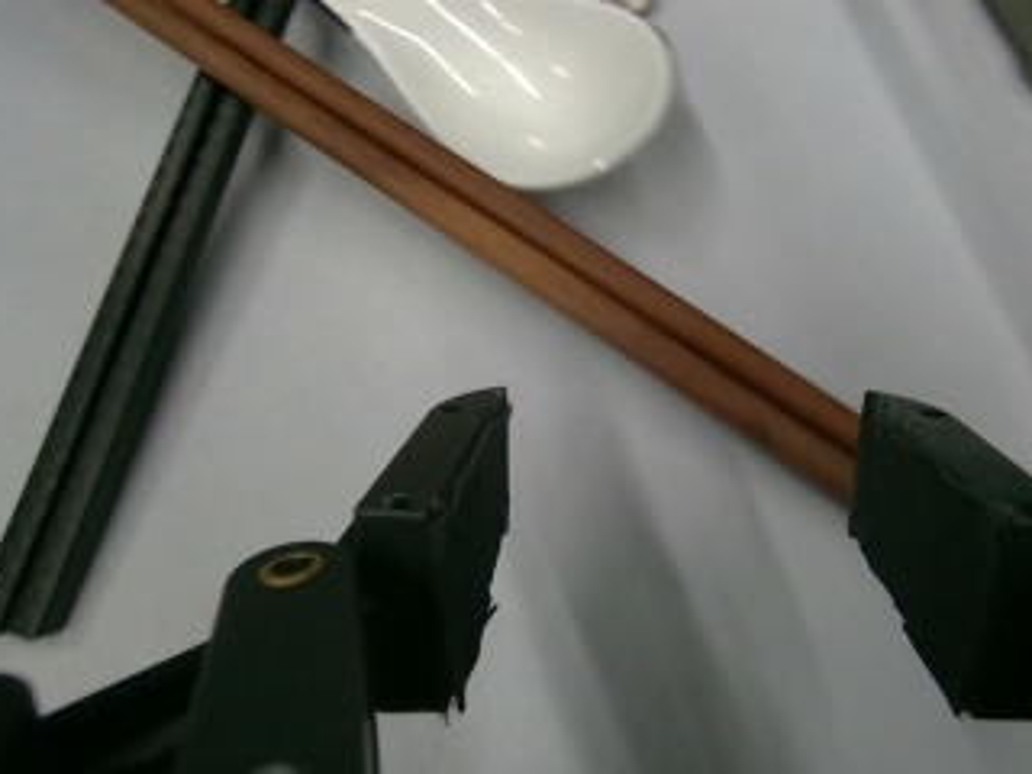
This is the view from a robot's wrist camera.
<question>If you cut the photo vertically between the white ceramic spoon at (533,79) and the chopstick at (49,543), would the chopstick at (49,543) be on the right-hand piece?</question>
<answer>no</answer>
<question>Would it be wrong to say the chopstick at (49,543) is in the left half of the picture?</question>
<answer>no</answer>
